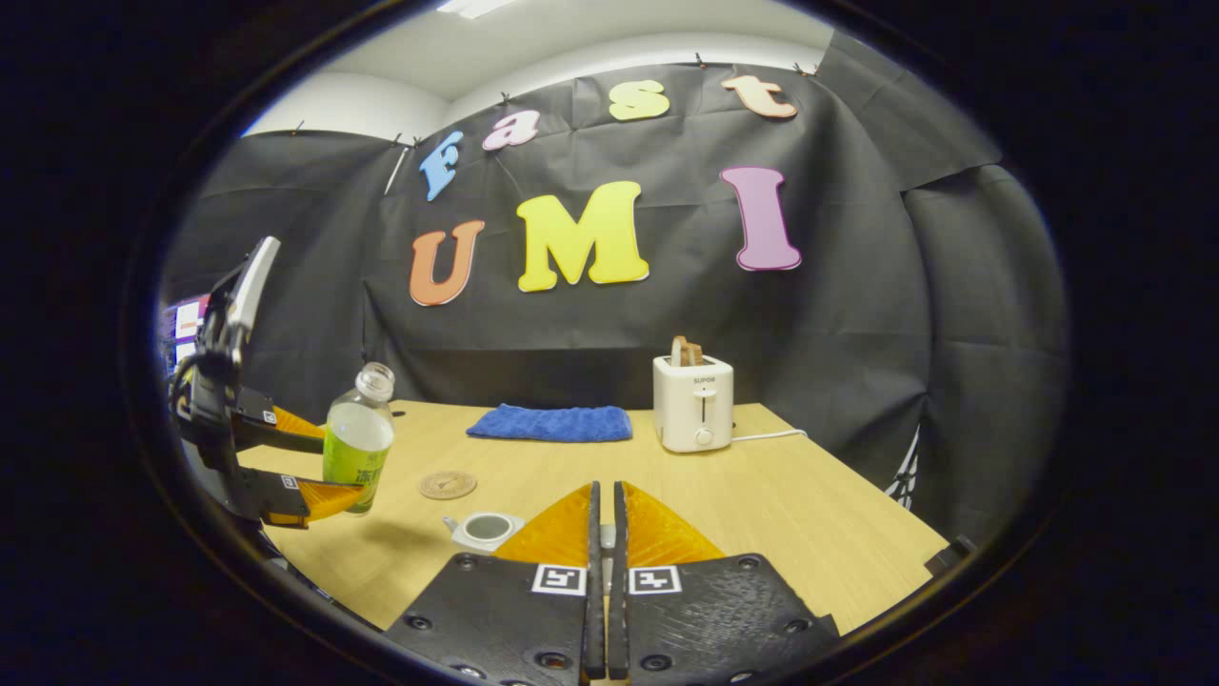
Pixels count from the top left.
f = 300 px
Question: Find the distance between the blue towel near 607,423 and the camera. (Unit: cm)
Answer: Close to 63.6 cm.

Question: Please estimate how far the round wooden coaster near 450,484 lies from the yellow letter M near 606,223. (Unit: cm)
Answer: Around 74.3 cm.

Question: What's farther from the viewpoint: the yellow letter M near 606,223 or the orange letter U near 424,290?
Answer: I'd go with the orange letter U.

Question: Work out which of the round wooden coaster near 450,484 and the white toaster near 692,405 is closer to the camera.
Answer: The round wooden coaster is in front.

